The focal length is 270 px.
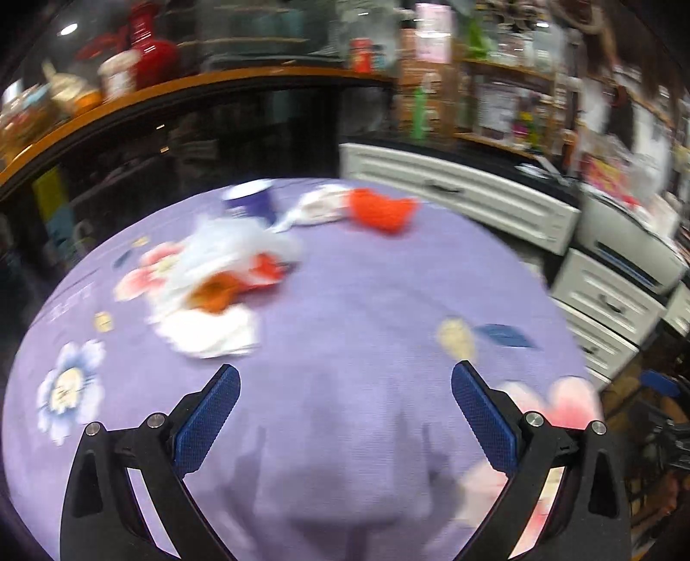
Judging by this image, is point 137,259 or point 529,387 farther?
point 137,259

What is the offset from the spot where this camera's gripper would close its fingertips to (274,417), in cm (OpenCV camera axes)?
(-4.6, 4.8, 2.4)

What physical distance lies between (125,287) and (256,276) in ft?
0.69

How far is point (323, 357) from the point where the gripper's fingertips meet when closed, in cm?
6.4

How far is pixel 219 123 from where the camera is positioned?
5.141 ft

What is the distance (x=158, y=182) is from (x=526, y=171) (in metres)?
1.86

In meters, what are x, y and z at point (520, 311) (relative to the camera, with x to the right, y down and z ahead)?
(0.172, 0.021, 0.220)

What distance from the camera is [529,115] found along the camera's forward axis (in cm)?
58.9

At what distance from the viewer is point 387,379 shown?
176mm

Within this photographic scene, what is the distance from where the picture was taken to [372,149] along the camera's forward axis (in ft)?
2.55

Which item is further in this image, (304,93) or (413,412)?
(304,93)

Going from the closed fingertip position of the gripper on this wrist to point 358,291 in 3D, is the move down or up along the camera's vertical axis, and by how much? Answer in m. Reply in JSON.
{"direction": "up", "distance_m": 0.034}

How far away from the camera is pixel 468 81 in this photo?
677 mm

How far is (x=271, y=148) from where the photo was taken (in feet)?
4.64

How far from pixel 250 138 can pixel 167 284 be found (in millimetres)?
1499

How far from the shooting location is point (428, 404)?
15.9cm

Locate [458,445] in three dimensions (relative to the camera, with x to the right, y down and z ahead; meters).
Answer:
(0.071, 0.098, 0.135)

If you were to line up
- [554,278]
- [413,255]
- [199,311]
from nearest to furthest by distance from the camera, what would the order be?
[199,311] → [413,255] → [554,278]

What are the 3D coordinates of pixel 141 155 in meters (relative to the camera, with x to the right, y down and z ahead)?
(-1.402, -0.918, 1.227)

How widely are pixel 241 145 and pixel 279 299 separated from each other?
1.54 meters

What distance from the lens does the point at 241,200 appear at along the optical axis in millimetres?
290

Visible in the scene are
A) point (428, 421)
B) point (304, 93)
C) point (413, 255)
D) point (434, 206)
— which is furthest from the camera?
point (304, 93)

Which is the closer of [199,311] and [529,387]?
[529,387]

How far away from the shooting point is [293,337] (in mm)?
205

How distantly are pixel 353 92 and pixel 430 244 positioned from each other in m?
1.23

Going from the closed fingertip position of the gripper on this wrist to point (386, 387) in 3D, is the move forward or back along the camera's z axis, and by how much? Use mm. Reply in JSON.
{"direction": "forward", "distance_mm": 41}

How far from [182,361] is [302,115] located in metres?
1.51
